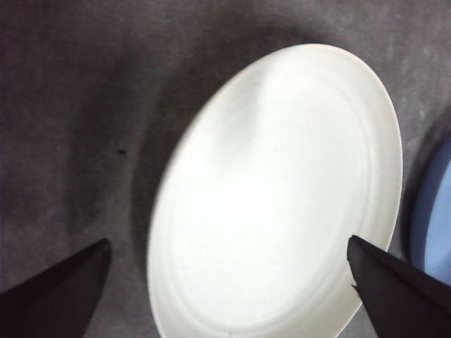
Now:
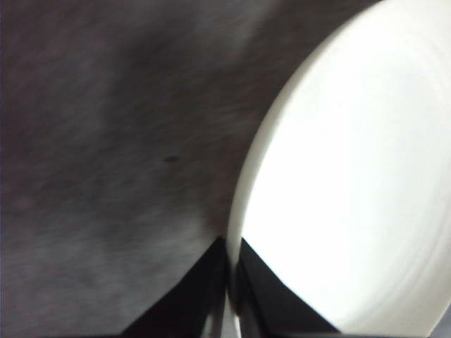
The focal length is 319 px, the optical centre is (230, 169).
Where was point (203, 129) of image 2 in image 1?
[149, 126]
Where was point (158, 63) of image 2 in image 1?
[106, 71]
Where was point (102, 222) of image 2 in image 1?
[62, 206]
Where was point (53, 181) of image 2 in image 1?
[18, 169]
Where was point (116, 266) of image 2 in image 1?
[76, 248]
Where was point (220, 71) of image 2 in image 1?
[160, 78]
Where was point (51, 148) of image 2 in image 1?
[15, 141]
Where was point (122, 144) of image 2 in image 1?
[77, 137]
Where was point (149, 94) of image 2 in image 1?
[100, 96]
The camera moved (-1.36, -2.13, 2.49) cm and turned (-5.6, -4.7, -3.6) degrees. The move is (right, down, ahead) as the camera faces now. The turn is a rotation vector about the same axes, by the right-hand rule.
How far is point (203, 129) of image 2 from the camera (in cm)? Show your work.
In image 1: (149, 126)
Lens distortion: small
Without the rotation = (149, 126) rotated by (5.6, 4.7, 3.6) degrees = (179, 91)
Parallax in y = 91 - 129 = -38 px
Pixels from centre = 91 - 169 = -78 px
Depth = (focal length * move down - pixels from centre * move ahead) / parallax = (319 * (-2.13) - (-78) * 2.49) / (-38) = (-679.47 - (-194.22)) / (-38) = -485.25 / (-38) = 12.8 cm
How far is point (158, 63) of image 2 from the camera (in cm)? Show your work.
In image 1: (106, 71)
Lens distortion: small
Without the rotation = (106, 71) rotated by (5.6, 4.7, 3.6) degrees = (139, 32)
Parallax in y = 32 - 63 = -31 px
Pixels from centre = 32 - 169 = -137 px
Depth = (focal length * move down - pixels from centre * move ahead) / parallax = (319 * (-2.13) - (-137) * 2.49) / (-31) = (-679.47 - (-341.13)) / (-31) = -338.34 / (-31) = 10.9 cm
